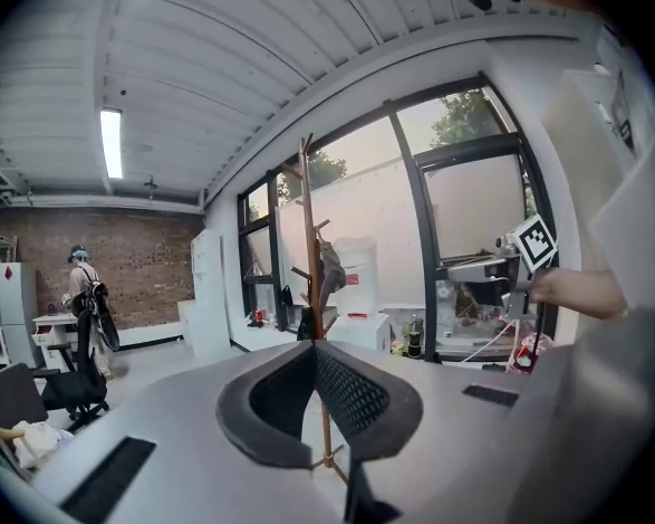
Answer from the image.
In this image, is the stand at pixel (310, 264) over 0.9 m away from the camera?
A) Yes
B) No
B
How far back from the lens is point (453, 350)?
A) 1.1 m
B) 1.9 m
A
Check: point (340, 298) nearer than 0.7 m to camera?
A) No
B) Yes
A
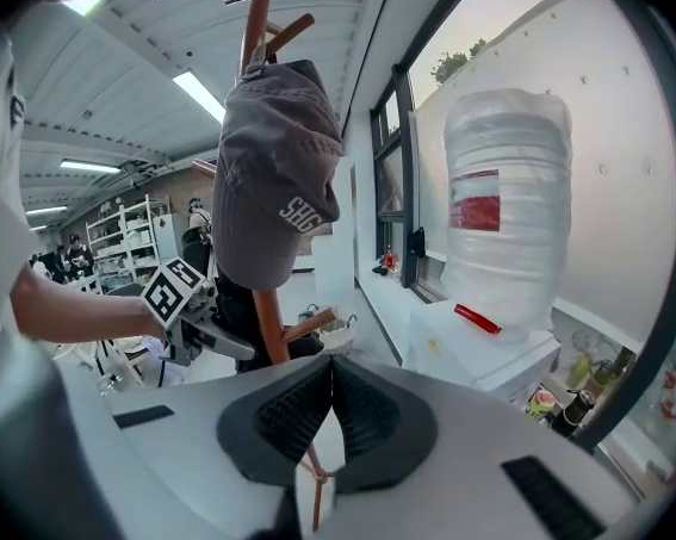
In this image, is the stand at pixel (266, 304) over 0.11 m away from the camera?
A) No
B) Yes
B
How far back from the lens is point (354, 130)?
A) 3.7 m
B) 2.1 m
B
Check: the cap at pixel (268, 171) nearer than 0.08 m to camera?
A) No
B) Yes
A
